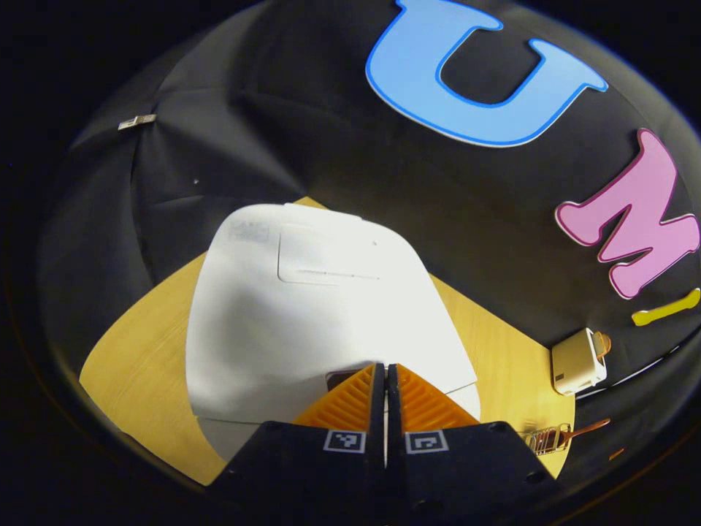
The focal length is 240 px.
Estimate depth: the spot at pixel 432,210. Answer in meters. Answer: 0.404 m
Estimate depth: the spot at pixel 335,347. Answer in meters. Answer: 0.156 m
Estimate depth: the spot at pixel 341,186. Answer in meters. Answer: 0.486 m
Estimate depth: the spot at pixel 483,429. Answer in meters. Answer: 0.052 m
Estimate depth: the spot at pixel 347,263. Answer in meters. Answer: 0.228 m
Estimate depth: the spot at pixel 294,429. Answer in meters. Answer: 0.064 m
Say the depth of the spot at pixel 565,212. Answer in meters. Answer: 0.245 m
